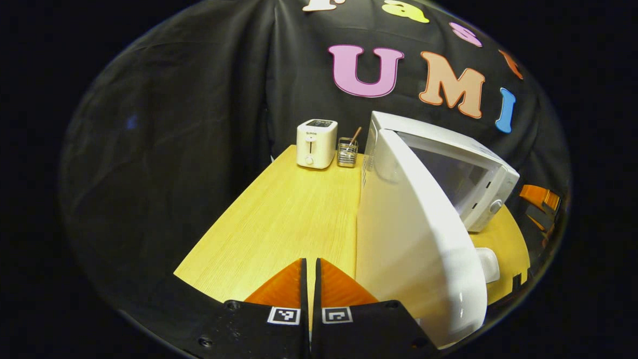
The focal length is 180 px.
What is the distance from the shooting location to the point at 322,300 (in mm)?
74

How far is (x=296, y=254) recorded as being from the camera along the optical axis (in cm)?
30.9

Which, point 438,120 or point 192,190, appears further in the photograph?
point 438,120

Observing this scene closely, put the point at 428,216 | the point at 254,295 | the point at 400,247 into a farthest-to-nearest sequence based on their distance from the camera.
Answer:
the point at 400,247, the point at 428,216, the point at 254,295

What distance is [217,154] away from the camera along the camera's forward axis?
0.49 metres

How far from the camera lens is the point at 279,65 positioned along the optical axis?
632 mm

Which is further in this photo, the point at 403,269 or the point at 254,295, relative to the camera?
the point at 403,269

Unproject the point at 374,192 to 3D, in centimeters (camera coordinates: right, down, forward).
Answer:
(9.2, 2.4, 27.3)

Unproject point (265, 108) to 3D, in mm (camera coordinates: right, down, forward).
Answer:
(-261, -404, 760)

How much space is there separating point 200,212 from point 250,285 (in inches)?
13.79

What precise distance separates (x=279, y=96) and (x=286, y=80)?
0.10m

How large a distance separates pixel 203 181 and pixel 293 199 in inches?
11.71

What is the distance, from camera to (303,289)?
84 millimetres

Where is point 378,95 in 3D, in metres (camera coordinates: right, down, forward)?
(0.259, -0.411, 0.633)

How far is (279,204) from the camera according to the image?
0.44m

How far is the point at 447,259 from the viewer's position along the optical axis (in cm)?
6.5

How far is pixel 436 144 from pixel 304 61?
0.71 m

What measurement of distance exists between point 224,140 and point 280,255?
0.46 meters

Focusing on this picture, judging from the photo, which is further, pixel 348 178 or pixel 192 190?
pixel 348 178

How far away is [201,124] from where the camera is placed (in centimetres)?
40.5

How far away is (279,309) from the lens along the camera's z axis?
59mm

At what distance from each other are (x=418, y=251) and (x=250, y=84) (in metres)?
0.81

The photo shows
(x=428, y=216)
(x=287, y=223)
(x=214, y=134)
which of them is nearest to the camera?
(x=428, y=216)
